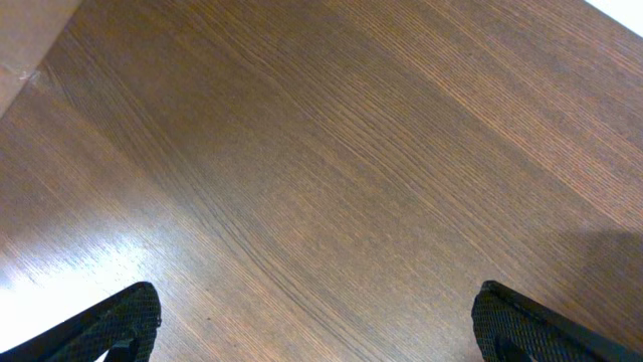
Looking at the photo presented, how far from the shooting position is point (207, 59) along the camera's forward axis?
1.218 feet

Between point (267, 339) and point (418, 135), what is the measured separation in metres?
0.270

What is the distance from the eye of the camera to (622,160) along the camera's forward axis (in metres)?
0.307

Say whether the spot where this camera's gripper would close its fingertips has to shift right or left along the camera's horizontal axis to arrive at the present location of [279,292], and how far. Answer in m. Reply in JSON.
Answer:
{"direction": "left", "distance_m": 0.046}

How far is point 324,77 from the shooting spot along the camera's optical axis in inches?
13.83

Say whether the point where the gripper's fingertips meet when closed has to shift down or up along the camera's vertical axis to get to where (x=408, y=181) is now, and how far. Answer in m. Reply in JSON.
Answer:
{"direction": "up", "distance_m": 0.034}

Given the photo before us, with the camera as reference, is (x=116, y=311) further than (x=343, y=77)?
No

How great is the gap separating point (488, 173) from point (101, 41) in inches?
18.43

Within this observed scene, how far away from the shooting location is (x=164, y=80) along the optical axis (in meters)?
0.378

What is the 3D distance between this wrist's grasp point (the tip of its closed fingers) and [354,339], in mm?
278

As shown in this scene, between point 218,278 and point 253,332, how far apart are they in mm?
70

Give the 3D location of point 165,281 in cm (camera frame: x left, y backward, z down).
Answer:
(18.0, -37.0, 11.3)

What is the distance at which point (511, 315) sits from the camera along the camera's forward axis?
77 mm

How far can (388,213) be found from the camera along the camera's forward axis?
33.7cm

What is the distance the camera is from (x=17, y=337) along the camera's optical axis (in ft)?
1.299

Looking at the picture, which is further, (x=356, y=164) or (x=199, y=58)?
(x=199, y=58)

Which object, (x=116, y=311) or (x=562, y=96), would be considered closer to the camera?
(x=116, y=311)

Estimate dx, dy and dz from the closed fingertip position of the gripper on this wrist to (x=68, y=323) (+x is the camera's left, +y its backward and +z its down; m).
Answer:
(0.053, 0.027, -0.004)

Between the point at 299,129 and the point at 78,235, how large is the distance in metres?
0.297

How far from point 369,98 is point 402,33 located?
0.076m

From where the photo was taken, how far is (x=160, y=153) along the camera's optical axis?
1.233 feet

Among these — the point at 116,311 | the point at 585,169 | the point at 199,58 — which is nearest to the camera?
the point at 116,311

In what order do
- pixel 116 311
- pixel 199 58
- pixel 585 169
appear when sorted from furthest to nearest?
pixel 199 58
pixel 585 169
pixel 116 311

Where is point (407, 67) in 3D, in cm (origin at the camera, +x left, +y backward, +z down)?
(-8.8, -33.9, -11.9)

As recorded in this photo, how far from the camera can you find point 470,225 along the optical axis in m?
0.325

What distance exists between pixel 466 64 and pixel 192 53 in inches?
11.88

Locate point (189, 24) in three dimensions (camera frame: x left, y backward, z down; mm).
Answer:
(156, -376, -183)
